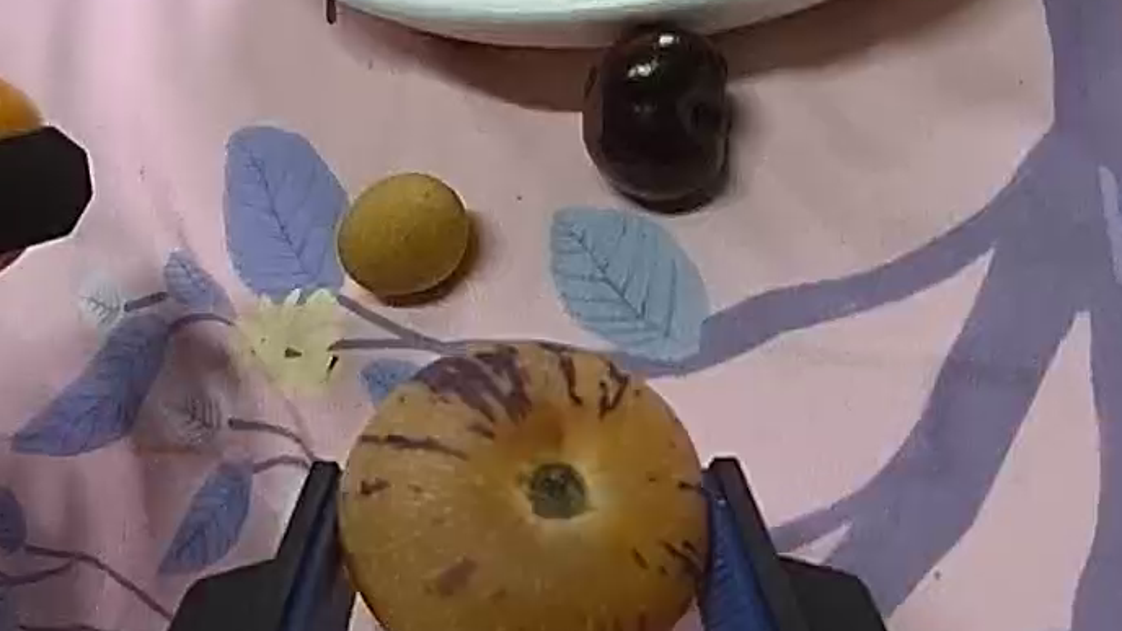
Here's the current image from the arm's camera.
Which side of the small tan fruit near (403,235), right or left in the camera view, faces away from the dark plum?
a. right
b. left
b.
Flicking between left and right images of a stereo camera here, which would appear to jump more: the striped melon-like fruit near (525,517) or the dark plum?
a. the striped melon-like fruit
b. the dark plum
a.
When the wrist drifts right in the image from above the small tan fruit near (403,235), is it going away from or toward the dark plum?
a. toward
b. away from
a.
If your eyes travel down the frame, which of the striped melon-like fruit near (525,517) or the small tan fruit near (403,235) is the final one they meet?
a. the striped melon-like fruit
b. the small tan fruit
a.
